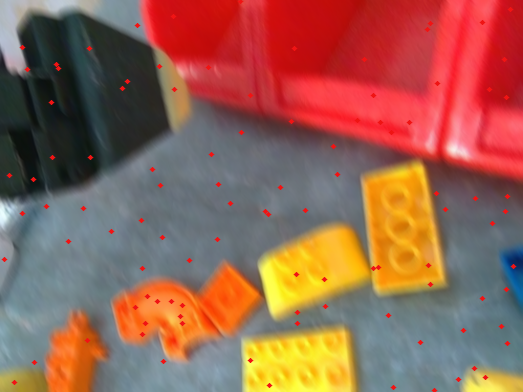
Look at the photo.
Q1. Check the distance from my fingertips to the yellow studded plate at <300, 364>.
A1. I estimate 133 millimetres.

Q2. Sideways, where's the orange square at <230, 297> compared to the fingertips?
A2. I'd say 15 millimetres to the left.

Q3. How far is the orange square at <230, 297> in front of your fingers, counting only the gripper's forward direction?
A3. About 149 millimetres.

